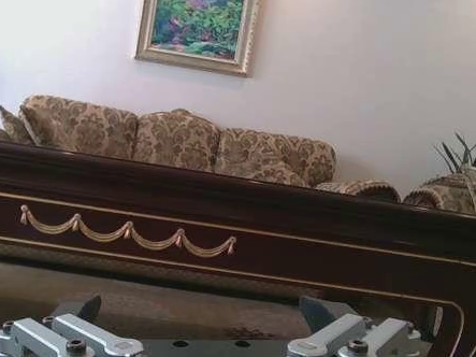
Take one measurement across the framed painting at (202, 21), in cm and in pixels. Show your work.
True size ~ 79.8 cm
Edges: (141, 11), (255, 30)
Apparent size = sqrt((255 - 141)**2 + (30 - 11)**2) = 116 px
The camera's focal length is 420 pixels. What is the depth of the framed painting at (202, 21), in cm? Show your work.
Distance from the camera = focal length * true size / apparent size = 420 * 79.8 / 116 = 288.9 cm
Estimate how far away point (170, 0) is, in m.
2.903
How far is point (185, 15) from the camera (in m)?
2.910
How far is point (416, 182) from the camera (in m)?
2.940
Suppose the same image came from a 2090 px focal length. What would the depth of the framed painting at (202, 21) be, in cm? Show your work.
Distance from the camera = focal length * true size / apparent size = 2090 * 79.8 / 116 = 1437.8 cm
